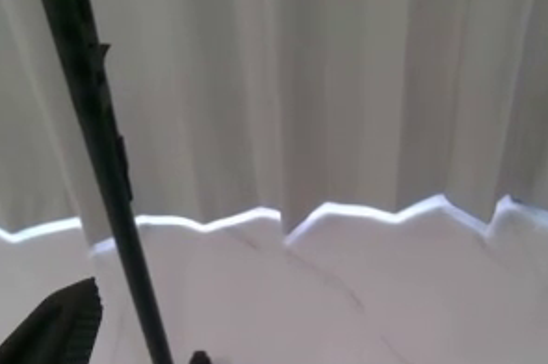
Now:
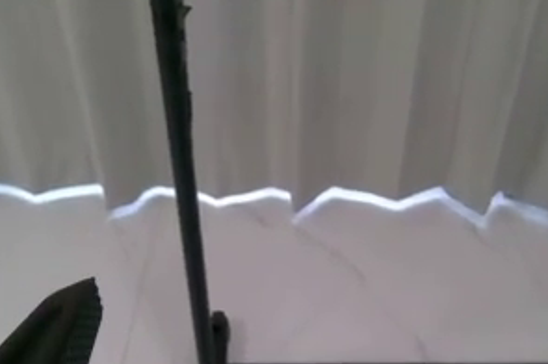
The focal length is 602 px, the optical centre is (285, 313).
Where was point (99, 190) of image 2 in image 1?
[78, 224]
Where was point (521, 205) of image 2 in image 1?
[529, 209]
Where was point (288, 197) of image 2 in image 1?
[278, 217]
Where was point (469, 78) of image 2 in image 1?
[462, 79]
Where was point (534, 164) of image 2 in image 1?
[540, 166]
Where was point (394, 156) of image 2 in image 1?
[389, 165]
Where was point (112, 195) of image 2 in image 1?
[92, 229]
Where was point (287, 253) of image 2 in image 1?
[275, 279]
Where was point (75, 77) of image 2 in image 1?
[40, 106]
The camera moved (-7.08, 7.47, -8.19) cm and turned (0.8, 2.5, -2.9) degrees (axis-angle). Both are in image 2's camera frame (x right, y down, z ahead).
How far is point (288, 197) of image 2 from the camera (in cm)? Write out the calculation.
Same point in image 1: (278, 217)
Lens distortion: small
Corrected for the turn = (278, 217) rotated by (-0.8, -2.5, 2.9) degrees = (256, 225)
Disparity in x = 256 − 288 = -32 px
Pixels from centre = 256 − 285 = -29 px
Depth = (focal length × move right − pixels from centre × move ahead) ÷ disparity = (602 × (-7.08) − (-29) × (-8.19)) ÷ (-32) = (-4262.16 − 237.51) ÷ (-32) = -4499.67 ÷ (-32) = 140.6 cm
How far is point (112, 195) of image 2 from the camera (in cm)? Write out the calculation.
Same point in image 1: (92, 229)
Lens distortion: small
Corrected for the turn = (92, 229) rotated by (-0.8, -2.5, 2.9) degrees = (67, 226)
Disparity in x = 67 − 112 = -45 px
Pixels from centre = 67 − 285 = -218 px
Depth = (focal length × move right − pixels from centre × move ahead) ÷ disparity = (602 × (-7.08) − (-218) × (-8.19)) ÷ (-45) = (-4262.16 − 1785.42) ÷ (-45) = -6047.58 ÷ (-45) = 134.4 cm
